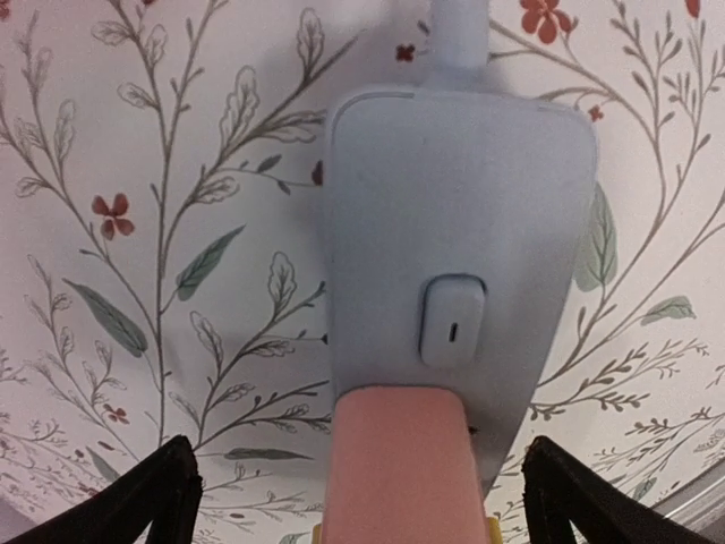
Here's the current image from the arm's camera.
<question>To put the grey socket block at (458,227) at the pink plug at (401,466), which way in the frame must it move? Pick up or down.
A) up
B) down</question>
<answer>B)</answer>
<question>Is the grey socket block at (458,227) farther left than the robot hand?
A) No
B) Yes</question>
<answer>A)</answer>
